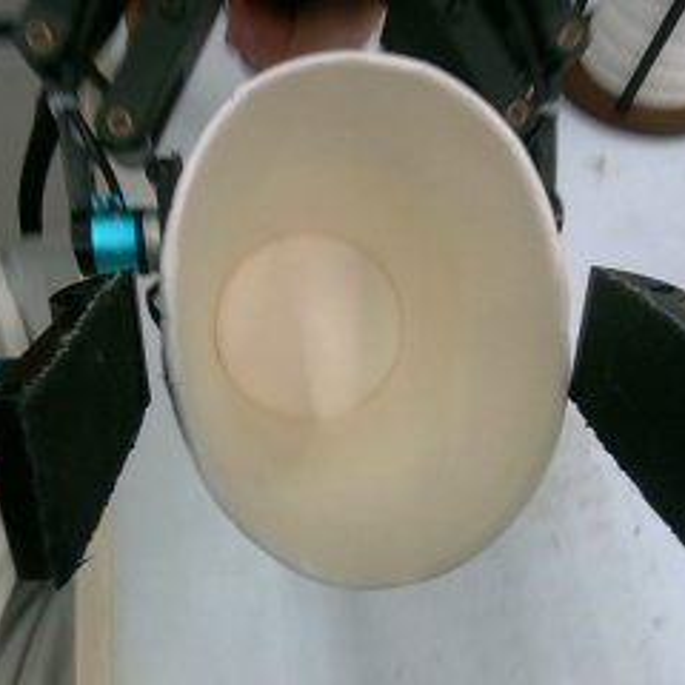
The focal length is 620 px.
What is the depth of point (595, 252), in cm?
30.2
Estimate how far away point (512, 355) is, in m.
0.116
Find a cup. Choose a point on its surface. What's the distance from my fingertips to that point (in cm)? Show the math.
Where the fingertips would meet: pixel (360, 378), depth ≈ 11.2 cm
Cup: pixel (363, 329), depth ≈ 15.0 cm
Forward = object depth - fingertip depth = 15.0 - 11.2 = 3.8 cm
Right of the fingertips ≈ 0.4 cm
Down from the fingertips ≈ -0.9 cm
Total distance = √(forward² + right² + down²) = √(3.8² + 0.4² + (-0.9)²) = 3.9 cm
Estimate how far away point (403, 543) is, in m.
0.117
